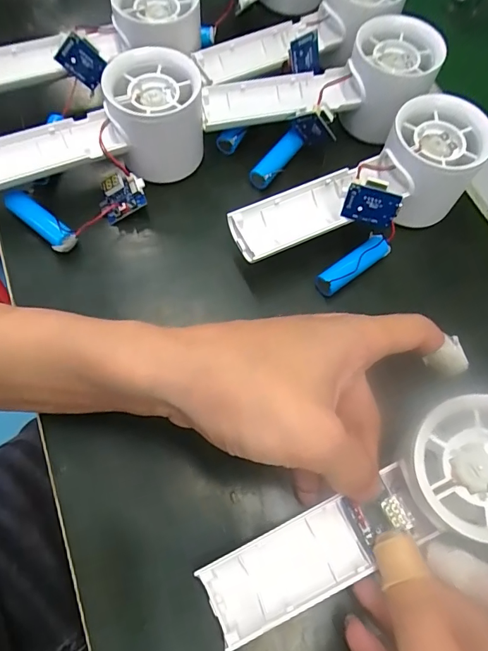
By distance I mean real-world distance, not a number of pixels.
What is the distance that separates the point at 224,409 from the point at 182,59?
22.8 cm

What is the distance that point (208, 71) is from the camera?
321mm

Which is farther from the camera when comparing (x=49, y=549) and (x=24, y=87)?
(x=49, y=549)

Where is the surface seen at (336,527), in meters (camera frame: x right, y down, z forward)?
(0.042, 0.093, 0.197)

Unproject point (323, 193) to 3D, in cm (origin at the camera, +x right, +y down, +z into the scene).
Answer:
(4.9, -8.1, 27.2)

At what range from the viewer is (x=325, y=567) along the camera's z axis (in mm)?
193

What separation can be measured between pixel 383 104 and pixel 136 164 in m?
0.169

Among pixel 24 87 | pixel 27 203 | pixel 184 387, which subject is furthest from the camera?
pixel 24 87

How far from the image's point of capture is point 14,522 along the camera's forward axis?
1.180 ft

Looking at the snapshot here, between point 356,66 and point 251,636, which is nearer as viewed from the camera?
point 251,636

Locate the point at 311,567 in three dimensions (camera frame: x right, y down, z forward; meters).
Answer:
(0.030, 0.110, 0.194)

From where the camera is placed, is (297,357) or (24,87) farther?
(24,87)

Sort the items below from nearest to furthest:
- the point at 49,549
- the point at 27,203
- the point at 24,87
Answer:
the point at 27,203 < the point at 24,87 < the point at 49,549

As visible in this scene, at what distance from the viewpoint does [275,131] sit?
1.005 ft

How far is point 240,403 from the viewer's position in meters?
0.151

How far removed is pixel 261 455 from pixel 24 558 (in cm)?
29.3

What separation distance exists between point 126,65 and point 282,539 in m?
0.279

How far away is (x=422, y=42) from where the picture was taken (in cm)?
29.5

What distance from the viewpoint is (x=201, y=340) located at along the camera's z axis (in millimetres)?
161

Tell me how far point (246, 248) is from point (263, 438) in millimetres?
131

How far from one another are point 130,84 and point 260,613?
295mm

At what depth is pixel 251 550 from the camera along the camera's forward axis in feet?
0.651

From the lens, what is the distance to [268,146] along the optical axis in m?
0.304
